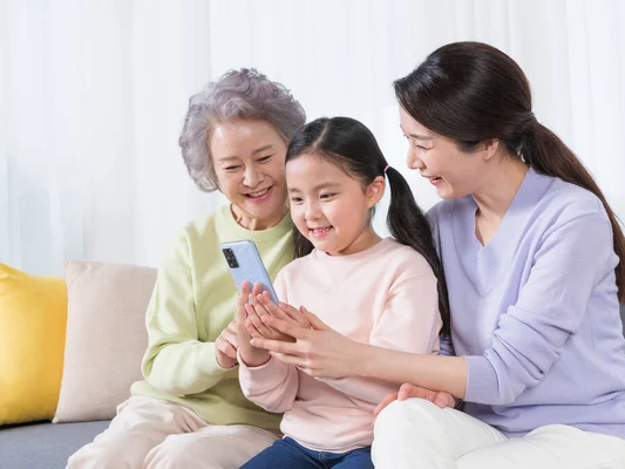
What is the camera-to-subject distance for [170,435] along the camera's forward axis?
6.40 ft

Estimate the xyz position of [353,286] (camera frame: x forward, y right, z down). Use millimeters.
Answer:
(1885, 78, 100)

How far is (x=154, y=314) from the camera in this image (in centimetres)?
219

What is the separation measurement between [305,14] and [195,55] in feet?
1.61

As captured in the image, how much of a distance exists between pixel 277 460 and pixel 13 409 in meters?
1.28

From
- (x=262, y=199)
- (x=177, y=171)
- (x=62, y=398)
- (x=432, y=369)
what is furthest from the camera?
(x=177, y=171)

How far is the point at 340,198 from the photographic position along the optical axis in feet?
6.15

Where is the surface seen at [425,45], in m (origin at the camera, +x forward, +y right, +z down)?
(3.51, 0.40, -0.67)

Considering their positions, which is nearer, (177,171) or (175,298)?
(175,298)

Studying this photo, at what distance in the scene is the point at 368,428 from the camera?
5.85 ft

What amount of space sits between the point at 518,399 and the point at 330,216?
482 mm

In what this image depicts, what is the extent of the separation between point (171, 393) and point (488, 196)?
0.78 metres

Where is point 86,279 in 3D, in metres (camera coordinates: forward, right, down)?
(2.89, -0.66, 0.13)

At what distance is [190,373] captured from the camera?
78.7 inches

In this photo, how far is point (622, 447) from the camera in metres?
1.65

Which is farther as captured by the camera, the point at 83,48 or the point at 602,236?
the point at 83,48

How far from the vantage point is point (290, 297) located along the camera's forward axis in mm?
1956

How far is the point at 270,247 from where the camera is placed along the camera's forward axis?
2.16m

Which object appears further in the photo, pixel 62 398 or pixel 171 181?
pixel 171 181

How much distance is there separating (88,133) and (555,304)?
2.73 meters

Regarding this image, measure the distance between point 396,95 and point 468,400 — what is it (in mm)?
582

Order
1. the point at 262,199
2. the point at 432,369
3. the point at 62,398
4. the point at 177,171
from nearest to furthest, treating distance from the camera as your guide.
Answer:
1. the point at 432,369
2. the point at 262,199
3. the point at 62,398
4. the point at 177,171

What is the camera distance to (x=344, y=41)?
3.64 meters
